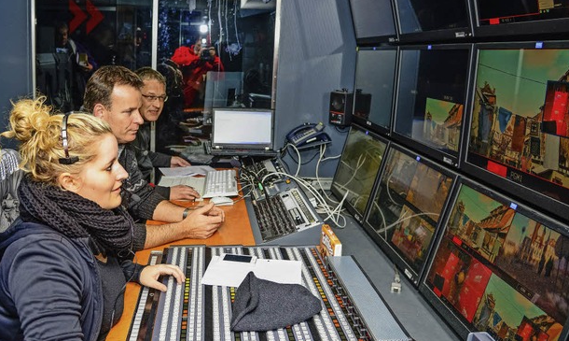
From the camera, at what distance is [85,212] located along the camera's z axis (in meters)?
1.42

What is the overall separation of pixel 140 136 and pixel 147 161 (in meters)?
0.18

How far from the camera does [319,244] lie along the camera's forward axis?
6.78ft

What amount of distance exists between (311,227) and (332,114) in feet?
4.79

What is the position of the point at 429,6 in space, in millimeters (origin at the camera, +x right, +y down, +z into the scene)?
(574, -650, 2105)

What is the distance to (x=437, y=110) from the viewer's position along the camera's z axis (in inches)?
80.6

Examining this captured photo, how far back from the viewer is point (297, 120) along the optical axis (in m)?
3.72

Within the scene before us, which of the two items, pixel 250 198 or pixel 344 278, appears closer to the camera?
pixel 344 278

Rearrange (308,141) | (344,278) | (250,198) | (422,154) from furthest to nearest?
1. (308,141)
2. (250,198)
3. (422,154)
4. (344,278)

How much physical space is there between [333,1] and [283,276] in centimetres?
237

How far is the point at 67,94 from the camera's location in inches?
164

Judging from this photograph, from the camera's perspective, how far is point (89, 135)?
142cm

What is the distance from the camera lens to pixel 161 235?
2.11 meters

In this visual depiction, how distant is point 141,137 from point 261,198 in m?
1.20

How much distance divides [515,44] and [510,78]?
10 centimetres

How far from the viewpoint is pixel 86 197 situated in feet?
4.84

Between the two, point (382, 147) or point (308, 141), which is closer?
point (382, 147)

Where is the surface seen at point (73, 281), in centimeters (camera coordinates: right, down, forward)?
(-51, 27, 128)

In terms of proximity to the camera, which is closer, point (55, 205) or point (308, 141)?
point (55, 205)

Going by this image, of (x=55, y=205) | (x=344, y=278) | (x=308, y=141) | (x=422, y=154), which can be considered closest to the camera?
(x=55, y=205)

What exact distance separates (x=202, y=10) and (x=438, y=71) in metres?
2.36

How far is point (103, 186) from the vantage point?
4.86 ft

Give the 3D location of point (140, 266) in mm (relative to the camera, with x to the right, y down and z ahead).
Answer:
(-478, 319, 1752)
